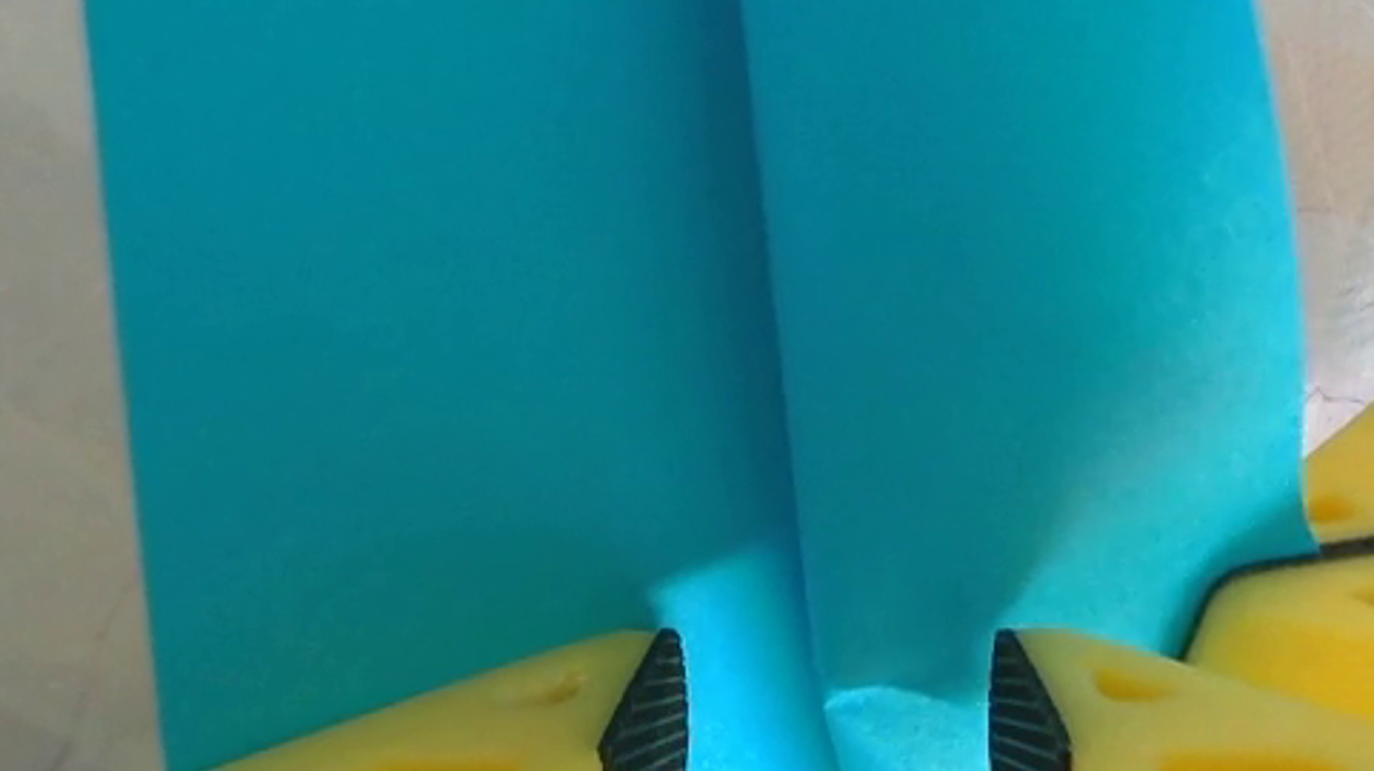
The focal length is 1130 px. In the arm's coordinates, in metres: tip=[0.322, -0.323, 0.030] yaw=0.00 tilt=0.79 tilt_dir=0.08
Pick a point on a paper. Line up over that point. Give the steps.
Paper: at (469, 344)
Where the gripper would land: (820, 676)
Offset right in the image ≈ -0.023 m
Offset up in the image ≈ 0.037 m
Image right, in the arm's axes = (cos(yaw), sin(yaw)) = (cos(0.00), sin(0.00)) = (1.000, 0.000)
Image up, in the arm's axes = (-sin(yaw), cos(yaw)) = (0.000, 1.000)
Move = offset right * image right + offset up * image up = -0.023 * (1.000, 0.000) + 0.037 * (0.000, 1.000) = (-0.023, 0.037) m
New position = tip + move = (0.322, -0.323) + (-0.023, 0.037) = (0.299, -0.286) m
Length of the move = sqrt((-0.023)^2 + 0.037^2) = 0.044 m
Lined up to begin with (within 0.02 m)? 0.044 >= 0.02, so no
